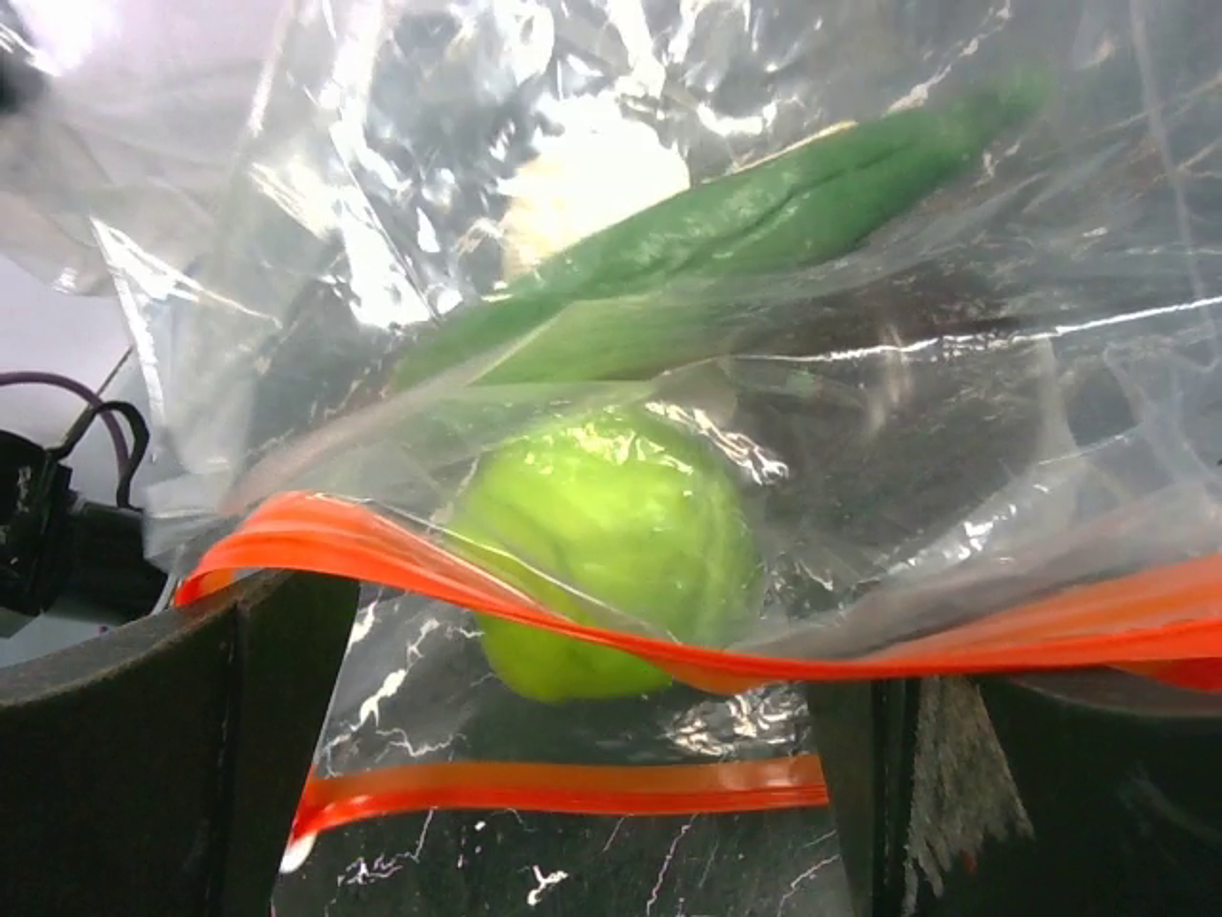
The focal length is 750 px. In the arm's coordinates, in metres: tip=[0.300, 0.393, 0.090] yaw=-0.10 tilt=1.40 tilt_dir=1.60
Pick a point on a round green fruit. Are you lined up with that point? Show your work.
Round green fruit: pixel (608, 507)
Going straight down, the gripper lands at: (633, 577)
Error right in the picture ≈ -0.004 m
Error up in the picture ≈ 0.017 m
Picture right, in the arm's axes = (cos(yaw), sin(yaw)) = (cos(-0.10), sin(-0.10)) = (0.995, -0.100)
Picture up, in the arm's axes = (-sin(yaw), cos(yaw)) = (0.100, 0.995)
Move = error right · picture right + error up · picture up = -0.004 · (0.995, -0.100) + 0.017 · (0.100, 0.995) = (-0.002, 0.017) m
Goal = tip + move = (0.300, 0.393) + (-0.002, 0.017) = (0.298, 0.410) m
Length of the move = √((-0.002)² + 0.017²) = 0.017 m
Lined up (within 0.02 m)? 0.017 < 0.02, so yes
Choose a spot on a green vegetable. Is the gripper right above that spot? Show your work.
Green vegetable: pixel (804, 209)
Going straight down, the gripper lands at: (633, 577)
Error right in the picture ≈ 0.040 m
Error up in the picture ≈ 0.114 m
Picture right, in the arm's axes = (cos(yaw), sin(yaw)) = (cos(-0.10), sin(-0.10)) = (0.995, -0.100)
Picture up, in the arm's axes = (-sin(yaw), cos(yaw)) = (0.100, 0.995)
Move = error right · picture right + error up · picture up = 0.040 · (0.995, -0.100) + 0.114 · (0.100, 0.995) = (0.051, 0.109) m
Goal = tip + move = (0.300, 0.393) + (0.051, 0.109) = (0.351, 0.502) m
Length of the move = √(0.051² + 0.109²) = 0.120 m
Lined up (within 0.02 m)? 0.120 ≥ 0.02, so no
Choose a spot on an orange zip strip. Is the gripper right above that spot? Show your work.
Orange zip strip: pixel (718, 788)
Going straight down, the gripper lands at: (633, 577)
Error right in the picture ≈ -0.012 m, ignoring height (the point only appears right of the landing spot because of the viewpoint)
Error up in the picture ≈ -0.040 m
Picture right, in the arm's axes = (cos(yaw), sin(yaw)) = (cos(-0.10), sin(-0.10)) = (0.995, -0.100)
Picture up, in the arm's axes = (-sin(yaw), cos(yaw)) = (0.100, 0.995)
Move = error right · picture right + error up · picture up = -0.012 · (0.995, -0.100) + (-0.040) · (0.100, 0.995) = (-0.016, -0.039) m
Goal = tip + move = (0.300, 0.393) + (-0.016, -0.039) = (0.284, 0.354) m
Length of the move = √((-0.016)² + (-0.039)²) = 0.042 m
Lined up (within 0.02 m)? 0.042 ≥ 0.02, so no
